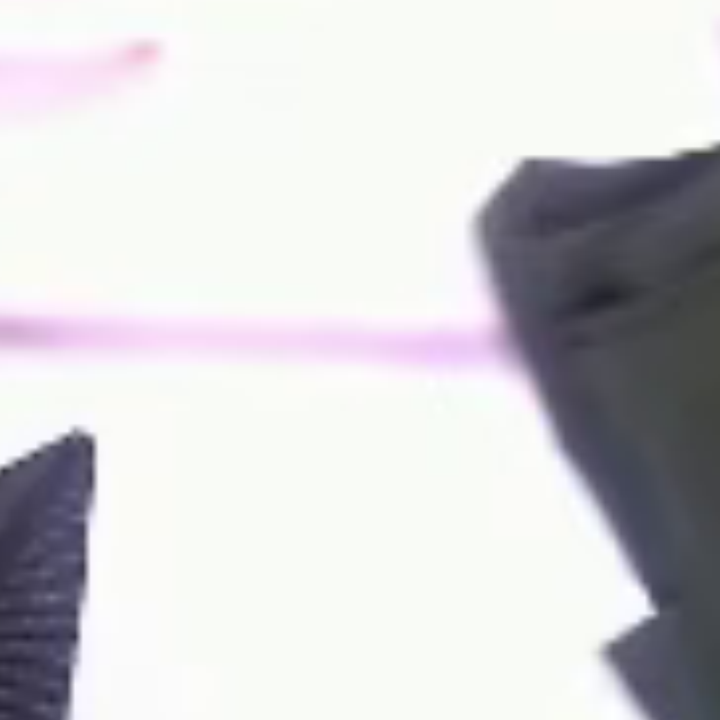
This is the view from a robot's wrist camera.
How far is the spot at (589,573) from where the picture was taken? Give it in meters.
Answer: About 0.429 m
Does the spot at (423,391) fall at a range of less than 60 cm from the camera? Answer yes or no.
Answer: Yes
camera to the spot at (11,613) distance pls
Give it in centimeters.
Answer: About 15.1 cm
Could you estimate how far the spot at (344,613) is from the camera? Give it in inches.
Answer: About 17.2 in
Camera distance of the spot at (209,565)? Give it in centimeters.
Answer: About 44.1 cm
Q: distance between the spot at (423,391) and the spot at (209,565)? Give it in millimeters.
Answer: About 67 mm
